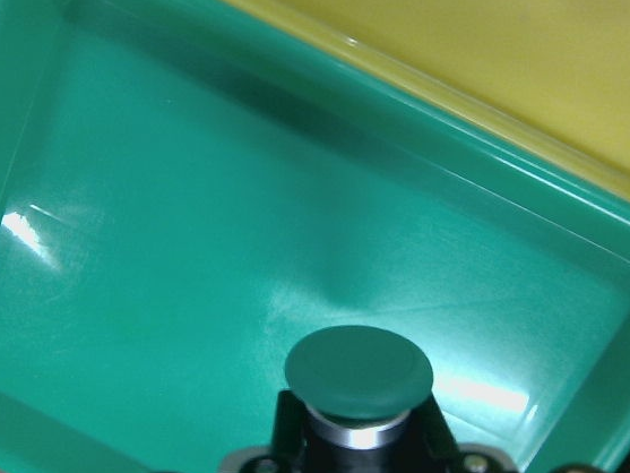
Query: Depth to point (144,92), please.
Result: roughly 23.2 cm
Query: Camera distance of point (277,138)?
Result: roughly 23.1 cm
Query: Tell me how far into the scene point (412,28) sits, measured from the camera.
Result: roughly 22.3 cm
Query: Depth of point (268,258) from the viewer?
Result: roughly 24.2 cm
Query: Kindly provide the distance between point (277,138) and point (265,88).
Result: roughly 2.2 cm
Query: Give the depth of point (55,130) relative to the camera.
Result: roughly 23.8 cm
Query: depth from camera for point (595,246)
Result: roughly 22.5 cm
